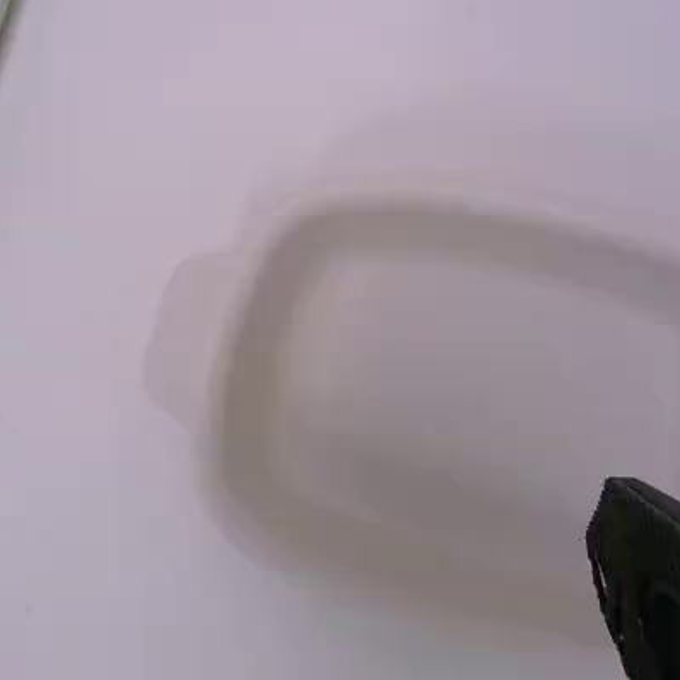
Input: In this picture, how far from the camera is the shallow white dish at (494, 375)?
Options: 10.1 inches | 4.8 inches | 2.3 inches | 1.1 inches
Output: 10.1 inches
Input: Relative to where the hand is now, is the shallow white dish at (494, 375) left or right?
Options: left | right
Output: right
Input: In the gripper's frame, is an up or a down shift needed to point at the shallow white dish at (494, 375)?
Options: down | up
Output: down
